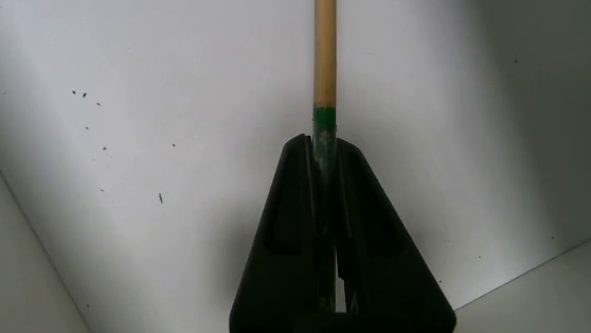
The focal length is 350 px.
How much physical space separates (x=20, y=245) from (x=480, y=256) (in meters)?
0.218

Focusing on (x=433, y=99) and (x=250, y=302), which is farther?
(x=433, y=99)

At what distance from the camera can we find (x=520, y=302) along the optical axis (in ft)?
0.549

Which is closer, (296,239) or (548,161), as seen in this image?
(296,239)

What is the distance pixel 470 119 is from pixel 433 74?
3.0 cm

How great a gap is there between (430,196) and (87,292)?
0.571 ft

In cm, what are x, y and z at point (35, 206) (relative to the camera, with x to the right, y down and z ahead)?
(-11.9, 1.8, 15.6)

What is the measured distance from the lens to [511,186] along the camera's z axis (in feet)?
0.577

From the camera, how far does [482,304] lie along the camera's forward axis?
172mm

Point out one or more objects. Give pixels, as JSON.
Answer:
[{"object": "chopstick", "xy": [324, 41]}]

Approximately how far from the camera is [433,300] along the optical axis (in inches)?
2.77

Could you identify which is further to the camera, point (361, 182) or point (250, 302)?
point (361, 182)

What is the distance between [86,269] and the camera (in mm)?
164

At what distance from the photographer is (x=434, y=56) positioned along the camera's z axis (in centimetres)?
16.2

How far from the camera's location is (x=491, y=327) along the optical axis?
0.536ft

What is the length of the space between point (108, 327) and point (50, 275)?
0.037 m

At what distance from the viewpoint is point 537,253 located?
0.179 meters

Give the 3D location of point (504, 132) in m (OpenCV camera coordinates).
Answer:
(0.107, -0.018, 0.172)
